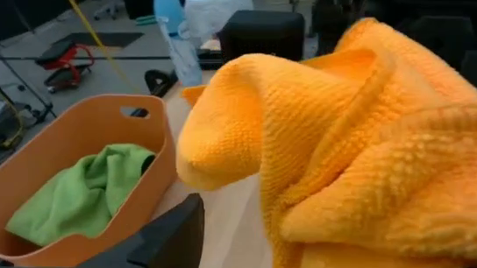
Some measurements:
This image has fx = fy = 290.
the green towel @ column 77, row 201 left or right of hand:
left
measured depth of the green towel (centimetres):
36.1
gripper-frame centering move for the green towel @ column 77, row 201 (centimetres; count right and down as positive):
[-22.0, 11.6]
